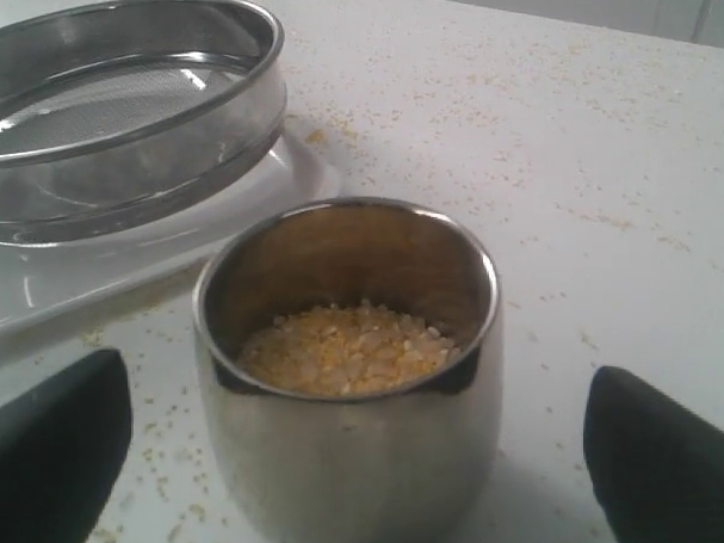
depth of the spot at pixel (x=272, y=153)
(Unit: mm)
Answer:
Roughly 319 mm from the viewpoint.
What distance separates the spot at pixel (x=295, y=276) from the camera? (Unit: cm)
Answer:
The camera is 16.2 cm from the spot at pixel (x=295, y=276).
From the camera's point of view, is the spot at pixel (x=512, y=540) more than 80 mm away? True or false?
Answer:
True.
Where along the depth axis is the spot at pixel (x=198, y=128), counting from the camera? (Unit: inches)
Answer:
It's 10.4 in away.
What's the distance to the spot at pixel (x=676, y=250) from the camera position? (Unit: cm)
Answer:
Approximately 25.7 cm.
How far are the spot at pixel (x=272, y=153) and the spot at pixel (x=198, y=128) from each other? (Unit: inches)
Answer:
About 2.4 in.
